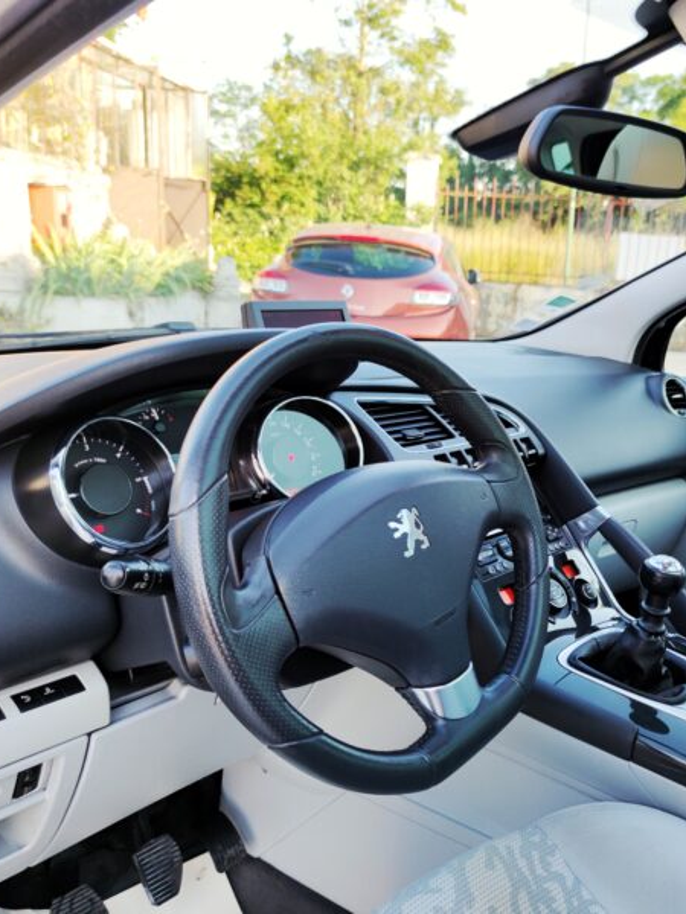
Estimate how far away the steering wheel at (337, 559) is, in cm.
69.8
